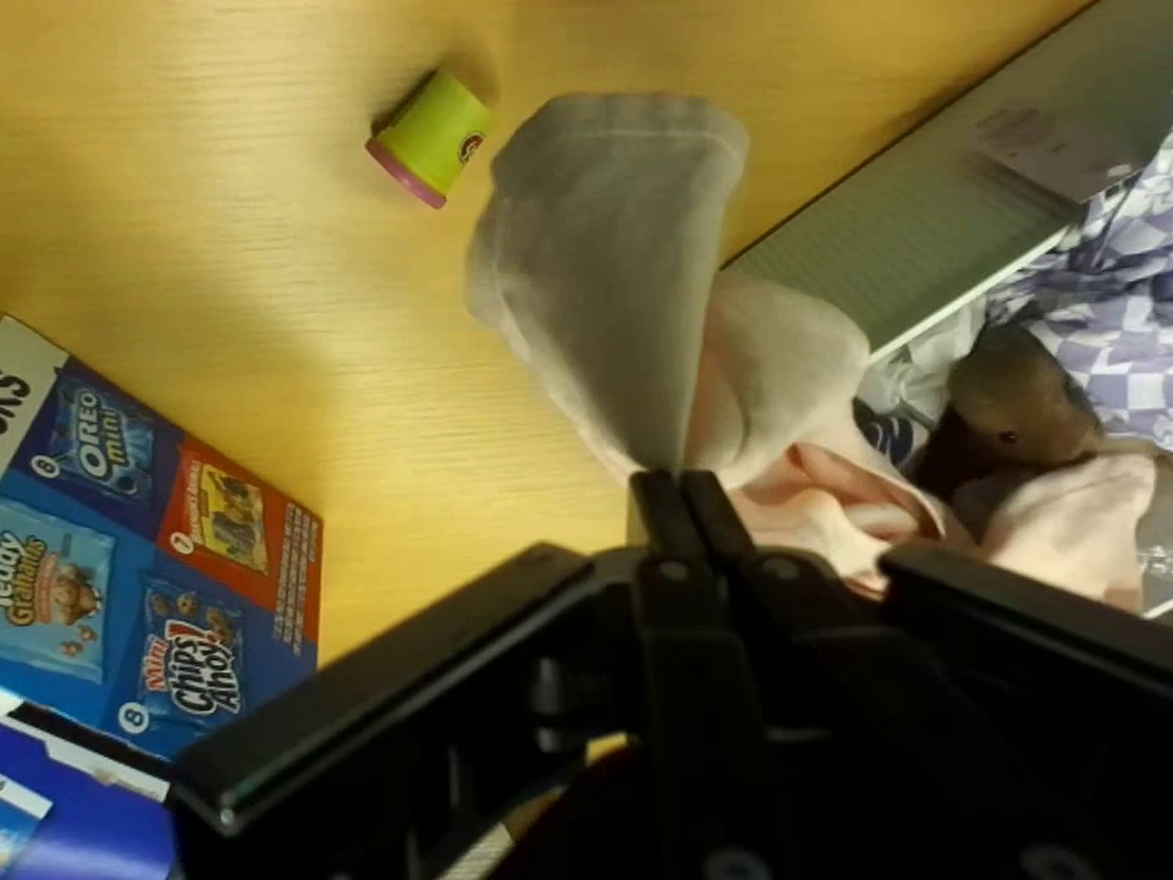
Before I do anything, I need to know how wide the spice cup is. 0.059 metres
